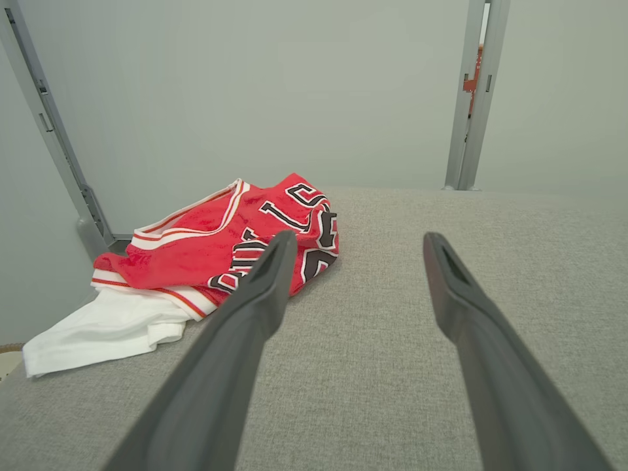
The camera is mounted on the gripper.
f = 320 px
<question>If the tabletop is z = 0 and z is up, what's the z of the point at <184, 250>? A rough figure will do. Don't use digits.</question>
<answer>three centimetres</answer>
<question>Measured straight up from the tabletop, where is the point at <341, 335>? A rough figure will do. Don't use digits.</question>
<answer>zero centimetres</answer>
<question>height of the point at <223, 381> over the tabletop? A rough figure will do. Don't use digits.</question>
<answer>fifteen centimetres</answer>
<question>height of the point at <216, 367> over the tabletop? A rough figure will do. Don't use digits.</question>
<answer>fifteen centimetres</answer>
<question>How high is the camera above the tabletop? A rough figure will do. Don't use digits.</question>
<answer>twenty-one centimetres</answer>
